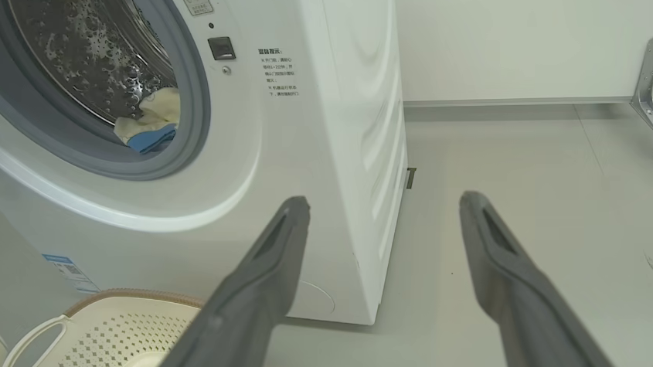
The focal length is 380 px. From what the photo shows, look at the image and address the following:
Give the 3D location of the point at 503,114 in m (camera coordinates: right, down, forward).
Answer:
(0.464, -0.180, 0.933)

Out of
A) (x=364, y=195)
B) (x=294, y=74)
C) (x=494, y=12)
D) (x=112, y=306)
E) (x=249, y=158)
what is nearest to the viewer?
(x=294, y=74)

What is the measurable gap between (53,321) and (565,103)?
111.7 centimetres

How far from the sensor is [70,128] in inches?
21.75

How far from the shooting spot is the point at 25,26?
0.53 meters

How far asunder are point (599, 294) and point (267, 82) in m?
0.58

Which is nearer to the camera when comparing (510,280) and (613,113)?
(510,280)

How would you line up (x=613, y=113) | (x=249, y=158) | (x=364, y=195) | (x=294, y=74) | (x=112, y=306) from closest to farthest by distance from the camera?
(x=294, y=74)
(x=249, y=158)
(x=364, y=195)
(x=112, y=306)
(x=613, y=113)

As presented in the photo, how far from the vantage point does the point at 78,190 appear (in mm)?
582

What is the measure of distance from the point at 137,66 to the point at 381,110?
37.5 cm

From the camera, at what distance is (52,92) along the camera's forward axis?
561mm

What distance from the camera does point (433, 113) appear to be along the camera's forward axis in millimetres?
1022

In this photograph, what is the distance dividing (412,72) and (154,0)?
2.032ft

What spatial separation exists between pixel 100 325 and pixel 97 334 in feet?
0.05

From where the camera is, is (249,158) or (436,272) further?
(436,272)

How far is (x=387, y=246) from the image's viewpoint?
25.50 inches

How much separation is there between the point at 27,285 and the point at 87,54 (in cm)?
54.4

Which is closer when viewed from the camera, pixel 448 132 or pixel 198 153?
pixel 198 153

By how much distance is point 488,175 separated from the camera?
0.79m

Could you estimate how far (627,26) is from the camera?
25.86 inches

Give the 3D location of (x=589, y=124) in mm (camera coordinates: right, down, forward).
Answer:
(636, -142, 824)

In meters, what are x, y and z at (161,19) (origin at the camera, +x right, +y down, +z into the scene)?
(-0.153, -0.153, 0.362)

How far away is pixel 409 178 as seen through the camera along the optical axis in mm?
848
